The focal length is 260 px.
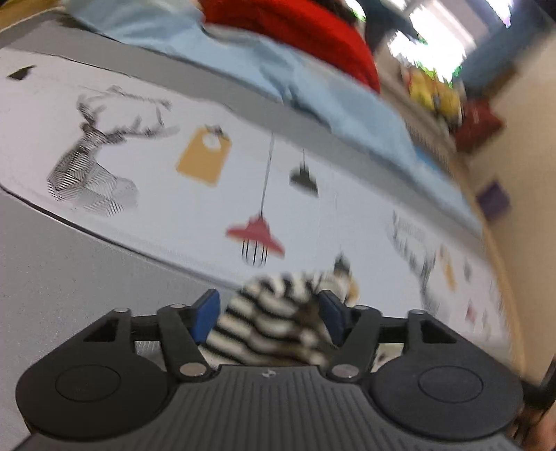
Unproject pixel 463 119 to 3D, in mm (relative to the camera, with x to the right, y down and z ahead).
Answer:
(1135, -673, 1130)

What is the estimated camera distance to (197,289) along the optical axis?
0.245 m

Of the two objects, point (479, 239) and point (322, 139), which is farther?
point (479, 239)

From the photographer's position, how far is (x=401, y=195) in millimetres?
603

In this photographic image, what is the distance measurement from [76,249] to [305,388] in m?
0.246

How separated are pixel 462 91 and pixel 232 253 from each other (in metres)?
1.904

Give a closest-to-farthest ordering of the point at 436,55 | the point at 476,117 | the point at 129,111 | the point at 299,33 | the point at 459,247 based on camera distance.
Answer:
1. the point at 129,111
2. the point at 299,33
3. the point at 459,247
4. the point at 476,117
5. the point at 436,55

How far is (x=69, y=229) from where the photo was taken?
203 millimetres

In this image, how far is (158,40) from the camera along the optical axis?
0.452 m

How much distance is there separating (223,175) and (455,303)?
22.30 inches

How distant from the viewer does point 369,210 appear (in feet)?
1.573

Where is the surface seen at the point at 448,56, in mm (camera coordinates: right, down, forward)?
(1379, -1388, 1325)

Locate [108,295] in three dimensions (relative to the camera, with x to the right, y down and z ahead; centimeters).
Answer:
(-14.9, 5.7, 19.6)

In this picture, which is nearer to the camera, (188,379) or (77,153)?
(188,379)

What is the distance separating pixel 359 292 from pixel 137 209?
1.000ft

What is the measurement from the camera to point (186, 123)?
363 millimetres

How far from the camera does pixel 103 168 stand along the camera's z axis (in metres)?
0.255

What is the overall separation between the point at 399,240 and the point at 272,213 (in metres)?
0.288

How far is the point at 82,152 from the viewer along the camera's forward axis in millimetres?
249

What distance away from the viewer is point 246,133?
0.422 metres

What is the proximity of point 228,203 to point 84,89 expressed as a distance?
0.329 m

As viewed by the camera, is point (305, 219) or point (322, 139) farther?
point (322, 139)

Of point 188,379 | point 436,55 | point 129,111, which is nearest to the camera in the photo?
point 188,379
